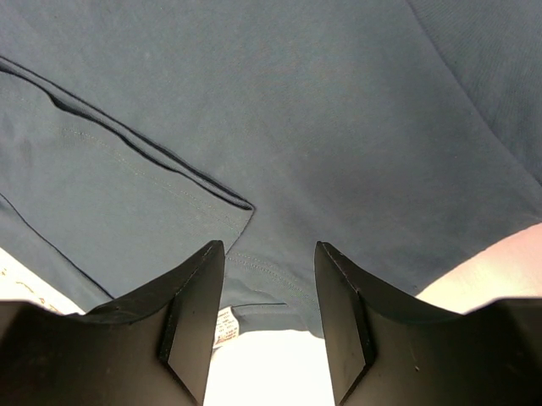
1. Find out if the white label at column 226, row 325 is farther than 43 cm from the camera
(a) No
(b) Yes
a
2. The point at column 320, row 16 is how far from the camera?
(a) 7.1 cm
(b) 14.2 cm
b
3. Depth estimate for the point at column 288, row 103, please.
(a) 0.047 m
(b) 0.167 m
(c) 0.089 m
b
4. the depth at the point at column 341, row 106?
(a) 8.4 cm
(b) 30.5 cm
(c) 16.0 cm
c
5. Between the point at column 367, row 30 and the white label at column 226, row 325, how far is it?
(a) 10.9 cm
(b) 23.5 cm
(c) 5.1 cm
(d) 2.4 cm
b
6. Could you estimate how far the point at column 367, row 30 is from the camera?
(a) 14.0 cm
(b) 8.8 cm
a
